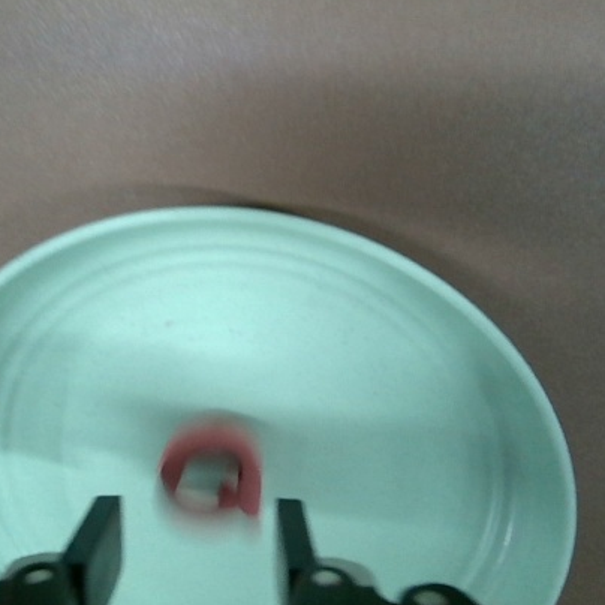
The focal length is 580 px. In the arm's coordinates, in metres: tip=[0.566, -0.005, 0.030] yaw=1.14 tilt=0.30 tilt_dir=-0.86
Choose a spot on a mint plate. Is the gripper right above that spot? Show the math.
Mint plate: pixel (379, 307)
Spot straight below the gripper: (217, 471)
Gap right in the picture ≈ 0.048 m
Gap up in the picture ≈ 0.065 m
Picture right, in the arm's axes = (cos(yaw), sin(yaw)) = (cos(1.14), sin(1.14)) = (0.418, 0.909)
Picture up, in the arm's axes = (-sin(yaw), cos(yaw)) = (-0.909, 0.418)
Move = gap right · picture right + gap up · picture up = 0.048 · (0.418, 0.909) + 0.065 · (-0.909, 0.418) = (-0.039, 0.071) m
Target = tip + move = (0.566, -0.005) + (-0.039, 0.071) = (0.527, 0.066) m
Length of the move = √((-0.039)² + 0.071²) = 0.081 m
Lined up (within 0.02 m)? 0.081 ≥ 0.02, so no
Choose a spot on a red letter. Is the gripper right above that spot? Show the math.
Red letter: pixel (216, 470)
Spot straight below the gripper: (217, 471)
Gap right in the picture ≈ 0.005 m
Gap up in the picture ≈ 0.020 m
Picture right, in the arm's axes = (cos(yaw), sin(yaw)) = (cos(1.14), sin(1.14)) = (0.418, 0.909)
Picture up, in the arm's axes = (-sin(yaw), cos(yaw)) = (-0.909, 0.418)
Move = gap right · picture right + gap up · picture up = 0.005 · (0.418, 0.909) + 0.020 · (-0.909, 0.418) = (-0.016, 0.013) m
Target = tip + move = (0.566, -0.005) + (-0.016, 0.013) = (0.550, 0.008) m
Length of the move = √((-0.016)² + 0.013²) = 0.021 m
Lined up (within 0.02 m)? 0.021 ≥ 0.02, so no
